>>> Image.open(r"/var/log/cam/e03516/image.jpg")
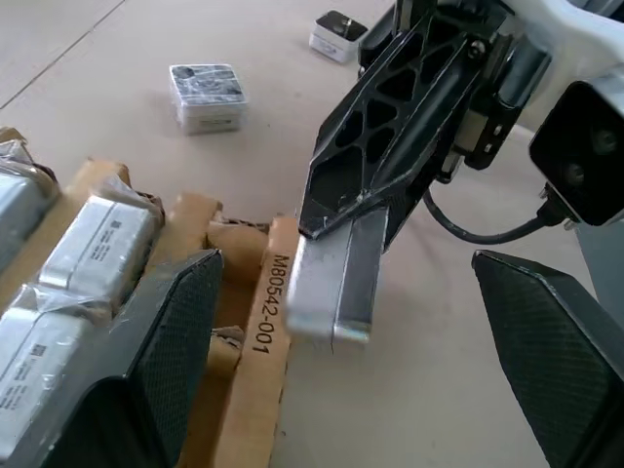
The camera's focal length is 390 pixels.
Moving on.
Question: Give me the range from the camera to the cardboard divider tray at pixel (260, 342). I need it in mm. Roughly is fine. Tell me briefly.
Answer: 140 millimeters or so.

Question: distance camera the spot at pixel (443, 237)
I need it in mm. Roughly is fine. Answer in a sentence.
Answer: It's about 240 millimeters away.

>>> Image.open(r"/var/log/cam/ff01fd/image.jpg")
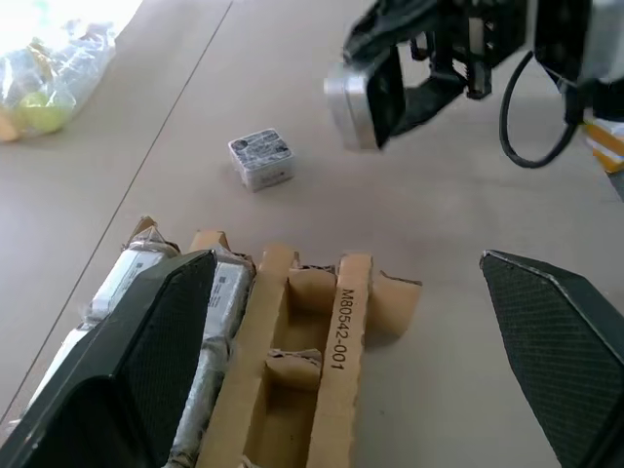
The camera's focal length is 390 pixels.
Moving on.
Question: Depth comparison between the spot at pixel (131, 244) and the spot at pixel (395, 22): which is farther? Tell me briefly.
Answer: Looks like the spot at pixel (131, 244).

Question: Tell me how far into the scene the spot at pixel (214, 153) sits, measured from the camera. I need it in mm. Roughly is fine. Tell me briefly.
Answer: About 324 millimeters.

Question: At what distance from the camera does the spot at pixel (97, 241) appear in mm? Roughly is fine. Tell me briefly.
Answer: 262 millimeters from the camera.

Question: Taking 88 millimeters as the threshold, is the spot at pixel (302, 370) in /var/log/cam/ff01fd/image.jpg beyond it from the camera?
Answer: yes

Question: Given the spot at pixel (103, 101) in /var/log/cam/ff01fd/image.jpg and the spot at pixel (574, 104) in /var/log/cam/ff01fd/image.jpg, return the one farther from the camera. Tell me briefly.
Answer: The spot at pixel (103, 101) in /var/log/cam/ff01fd/image.jpg.

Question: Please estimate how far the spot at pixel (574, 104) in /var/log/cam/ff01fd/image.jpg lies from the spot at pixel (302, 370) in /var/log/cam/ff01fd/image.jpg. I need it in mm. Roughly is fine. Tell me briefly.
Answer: About 202 millimeters, straight-line.

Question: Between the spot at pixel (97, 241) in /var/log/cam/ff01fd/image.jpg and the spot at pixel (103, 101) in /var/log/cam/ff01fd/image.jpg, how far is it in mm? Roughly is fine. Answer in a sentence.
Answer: It's about 178 millimeters.

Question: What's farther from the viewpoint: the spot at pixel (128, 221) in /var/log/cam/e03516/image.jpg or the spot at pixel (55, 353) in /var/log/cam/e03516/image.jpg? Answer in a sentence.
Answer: The spot at pixel (128, 221) in /var/log/cam/e03516/image.jpg, it's more distant.

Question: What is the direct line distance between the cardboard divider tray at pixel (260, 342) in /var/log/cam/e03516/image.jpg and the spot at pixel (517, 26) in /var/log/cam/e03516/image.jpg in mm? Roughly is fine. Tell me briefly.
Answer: approx 132 millimeters

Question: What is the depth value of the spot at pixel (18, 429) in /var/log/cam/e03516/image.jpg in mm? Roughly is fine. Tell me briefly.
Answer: 97 millimeters, roughly.

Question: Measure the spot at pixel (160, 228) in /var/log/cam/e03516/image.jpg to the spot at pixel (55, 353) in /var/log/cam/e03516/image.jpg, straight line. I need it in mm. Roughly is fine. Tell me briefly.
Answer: Looks like 62 millimeters.

